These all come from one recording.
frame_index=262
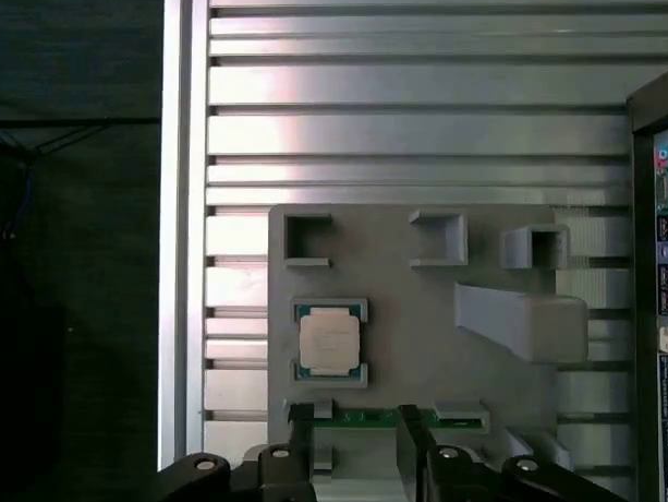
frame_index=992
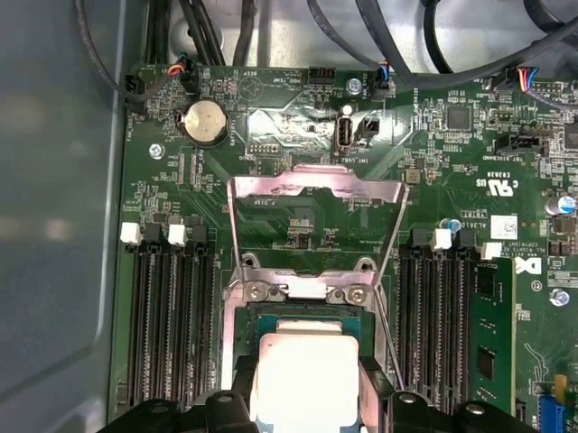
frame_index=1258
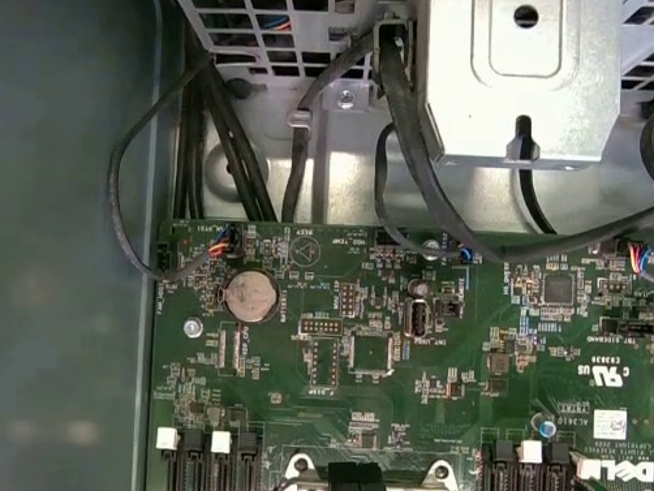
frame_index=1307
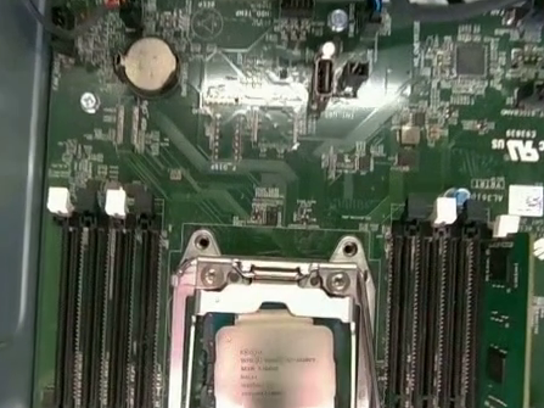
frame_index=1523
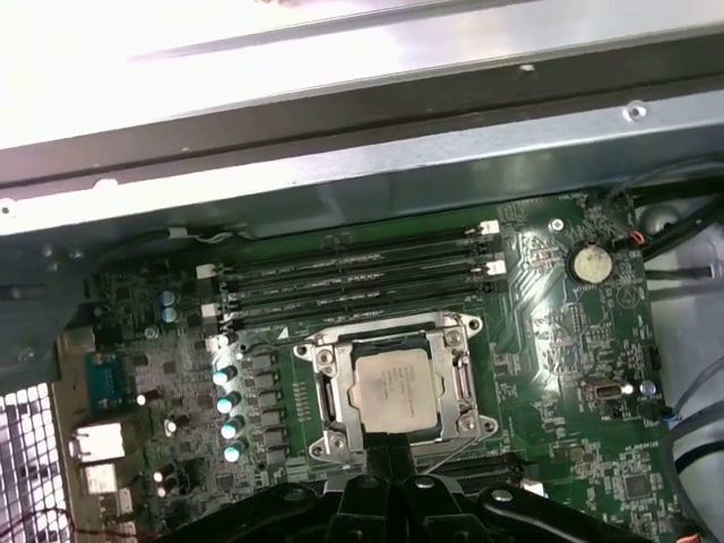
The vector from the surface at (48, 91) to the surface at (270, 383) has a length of 23 cm.
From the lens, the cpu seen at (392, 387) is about 24 cm away.
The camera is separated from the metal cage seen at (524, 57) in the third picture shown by 13 cm.
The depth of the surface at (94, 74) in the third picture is 16 cm.
